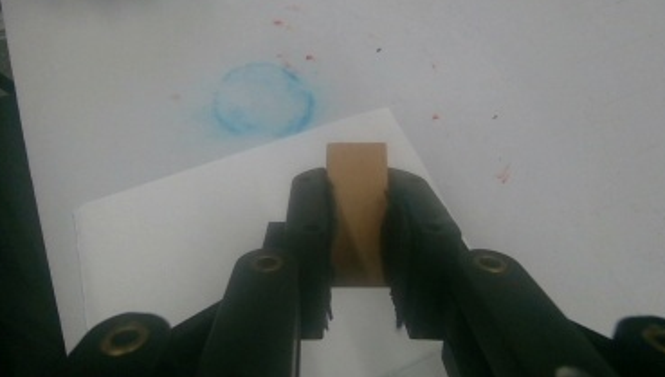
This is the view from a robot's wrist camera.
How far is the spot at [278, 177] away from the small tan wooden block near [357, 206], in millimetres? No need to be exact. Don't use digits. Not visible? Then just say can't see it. eighty-two millimetres
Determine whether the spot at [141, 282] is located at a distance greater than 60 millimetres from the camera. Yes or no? yes
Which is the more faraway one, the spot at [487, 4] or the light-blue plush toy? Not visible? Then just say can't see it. can't see it
